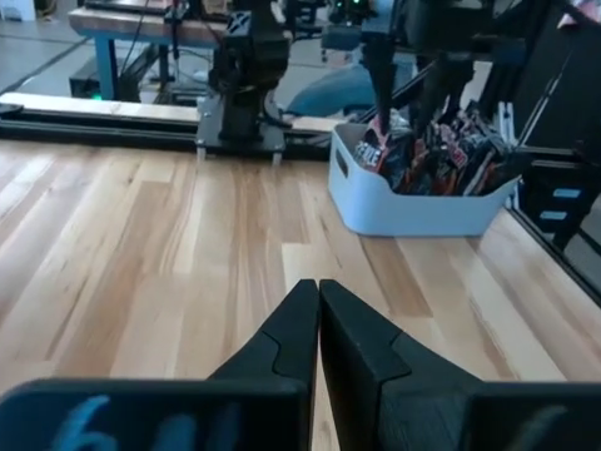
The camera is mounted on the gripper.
Now find how far pixel column 584, row 77 is from pixel column 256, row 323. (in cm) Round it. about 331 centimeters
does pixel column 30, row 77 sit closer to the lens than pixel column 341, row 43 does
Yes or no? no
please estimate depth for pixel column 584, row 77
(in cm) Round it. about 279 centimeters
I'd like to know the distance between pixel column 416, row 296 and pixel column 407, row 172. (in cm) Round it. about 13 centimeters
Say the depth of pixel column 566, row 188. (in cm) Round it. about 68 centimeters
Is pixel column 256, row 323 further back in the scene than pixel column 407, row 172? Yes or no? no
how far is pixel column 341, row 43 from pixel column 566, row 188 in real life
(in cm) Round it. about 51 centimeters
Along the viewing direction, how far away is pixel column 416, row 296? (in cm) Round it. about 39 centimeters
